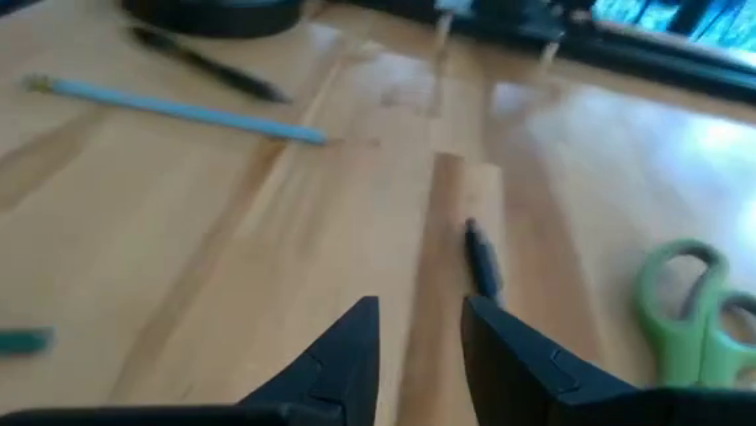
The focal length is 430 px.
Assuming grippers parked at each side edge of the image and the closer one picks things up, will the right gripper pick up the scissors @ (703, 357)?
yes
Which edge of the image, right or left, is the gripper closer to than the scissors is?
left
